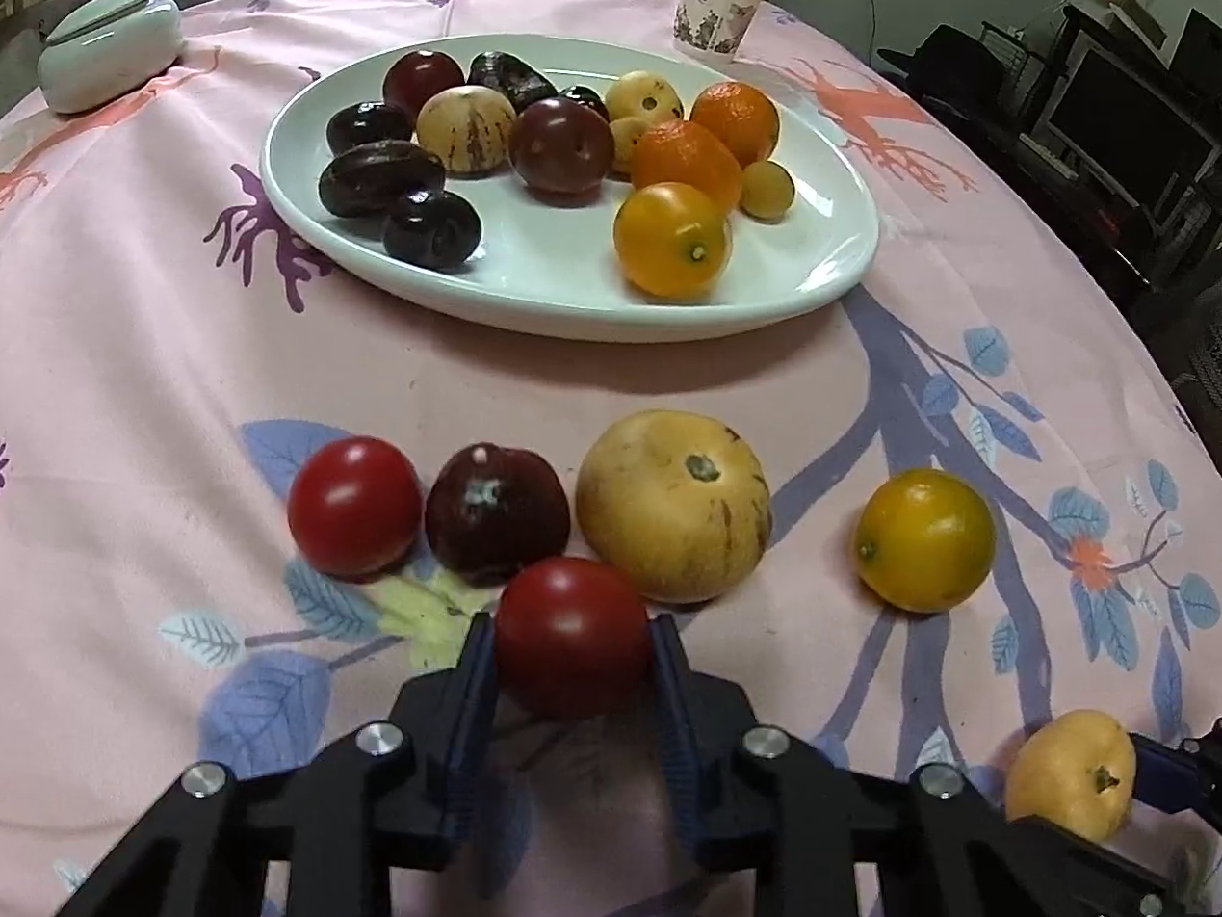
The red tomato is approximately 2.9 centimeters in width.
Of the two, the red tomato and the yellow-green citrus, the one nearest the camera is the red tomato.
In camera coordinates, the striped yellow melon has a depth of 12.0 centimeters.
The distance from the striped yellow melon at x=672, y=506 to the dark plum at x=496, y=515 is 3.6 centimeters.
